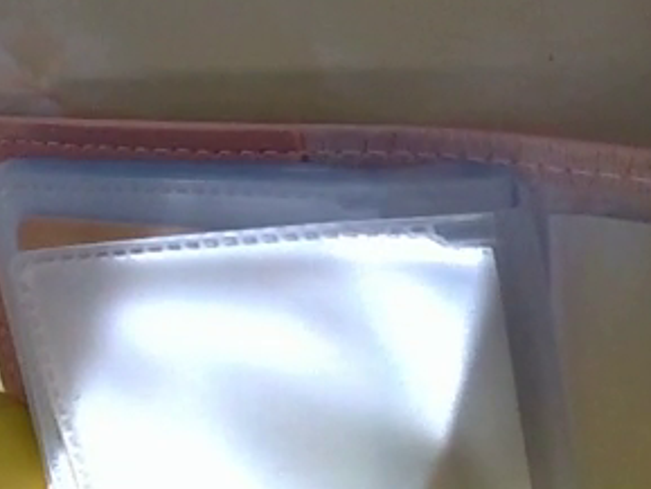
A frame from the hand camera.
Depth-wise, of point (104, 402) and point (339, 246), the nearer is point (339, 246).
Along the optical axis, point (104, 57) is offset behind point (480, 16) by 27 millimeters.
The actual distance between point (104, 402) and point (600, 34) is close to 74 millimeters.
In this image, the depth of point (109, 116) is roughly 115 millimeters.
In the real scene, point (339, 246) and point (109, 116) are separated by 41 millimeters, point to point.
Straight-line distance, point (480, 16) to point (233, 104): 33 millimeters.
As for point (600, 34) and point (233, 104), the farther away is point (233, 104).
